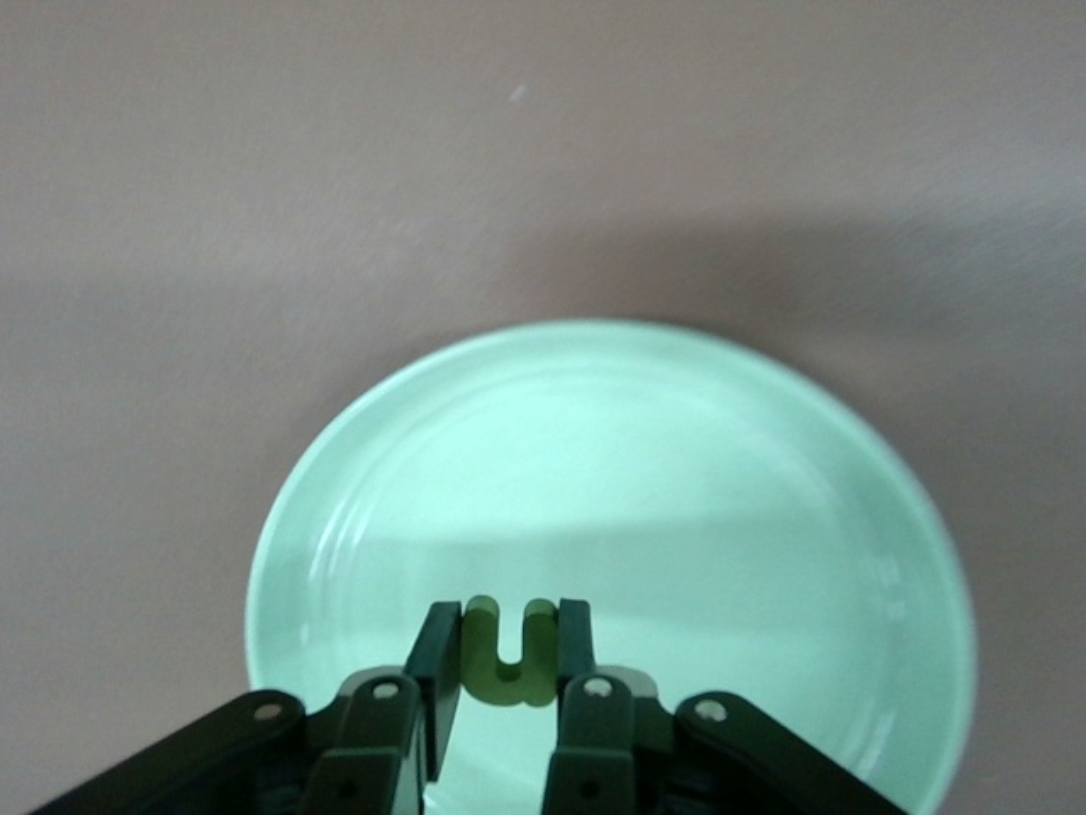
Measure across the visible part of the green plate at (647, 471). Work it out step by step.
True span ≈ 18.2 cm
Edges: (286, 482), (968, 600)
Apparent span = √((968 − 286)² + (600 − 482)²) = 692 px
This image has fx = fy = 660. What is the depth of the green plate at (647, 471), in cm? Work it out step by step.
Depth = focal length × true span ÷ apparent span = 660 × 18.2 ÷ 692 = 17.4 cm
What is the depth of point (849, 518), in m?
0.178
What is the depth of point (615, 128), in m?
0.177
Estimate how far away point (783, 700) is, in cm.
20.2
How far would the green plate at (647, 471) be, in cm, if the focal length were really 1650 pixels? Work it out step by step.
Depth = focal length × true span ÷ apparent span = 1650 × 18.2 ÷ 692 = 43.4 cm
